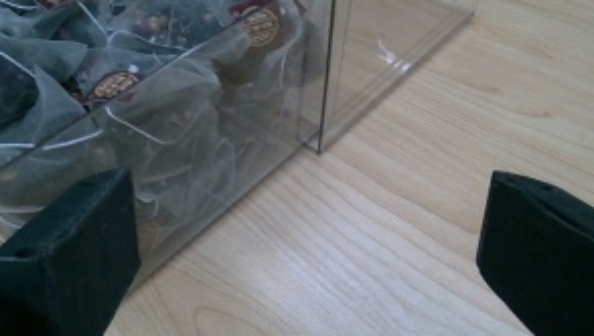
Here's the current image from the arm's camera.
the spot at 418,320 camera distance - 18.8 cm
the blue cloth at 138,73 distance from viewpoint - no blue cloth in this image
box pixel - 146,128
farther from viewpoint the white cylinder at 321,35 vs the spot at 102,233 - not found
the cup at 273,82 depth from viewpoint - not in frame
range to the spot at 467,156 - 24.9 cm
